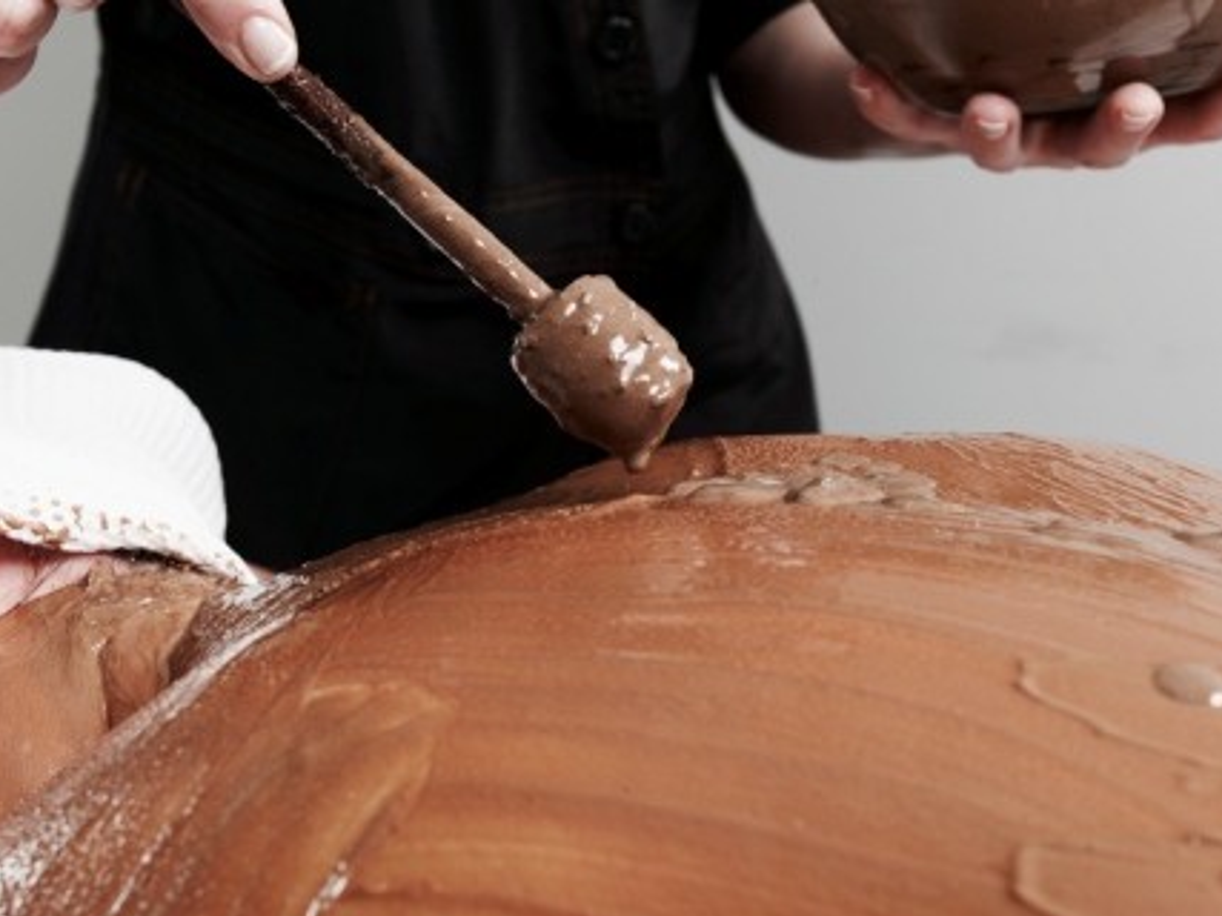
### am i right that the wooden brush handle is further from camera than the surface at <837, 656>
(Y/N)
Y

### Relative to the camera, is the surface at <828, 682> nearer than the surface at <602, 393>? (Y/N)
Y

### depth from camera for the surface at <948, 794>
Round it.
roughly 59 centimetres

### Tell me how far it is between the wooden brush handle at <413, 196> and the surface at <828, 682>. Round it.
roughly 20 centimetres

### Judging from the image, how far is the surface at <837, 656> from the surface at <948, 794>? Round it.
roughly 5 centimetres

